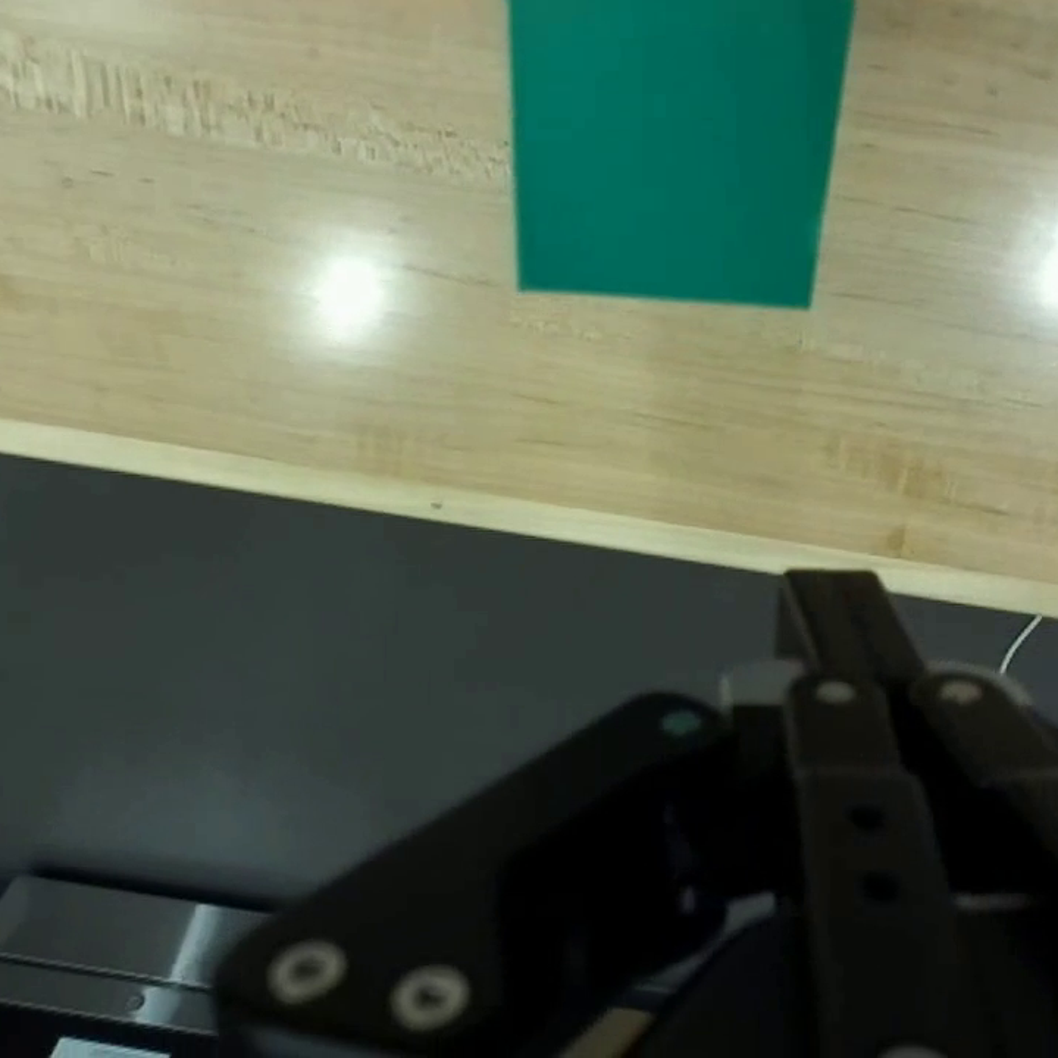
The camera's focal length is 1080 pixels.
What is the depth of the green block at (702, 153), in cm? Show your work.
Physical size ≈ 4.3 cm
Edges: (513, 153), (832, 153)
Size in pixels = 832 − 513 = 319 px
Depth = focal length × physical size ÷ size in pixels = 1080 × 4.3 ÷ 319 = 14.6 cm
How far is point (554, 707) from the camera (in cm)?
184.4
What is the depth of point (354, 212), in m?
0.38
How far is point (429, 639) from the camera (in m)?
1.78
